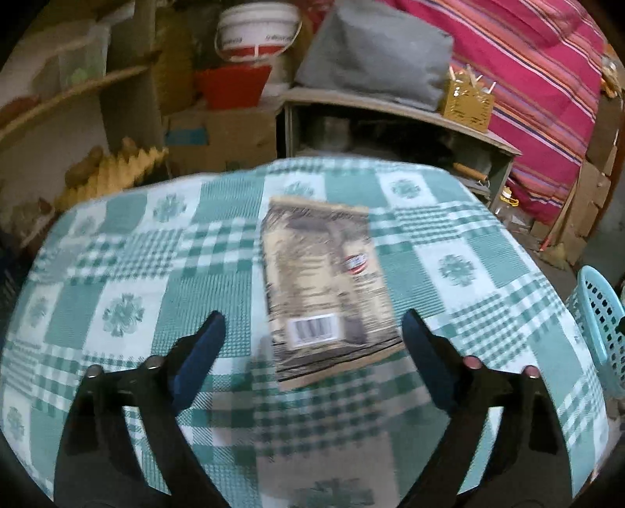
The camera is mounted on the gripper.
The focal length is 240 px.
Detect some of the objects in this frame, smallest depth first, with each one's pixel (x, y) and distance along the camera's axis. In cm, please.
red plastic container: [238, 86], 52.2 cm
cardboard box: [197, 140], 55.6 cm
wooden shelf: [303, 95], 56.7 cm
clear plastic bottle: [504, 210], 85.1 cm

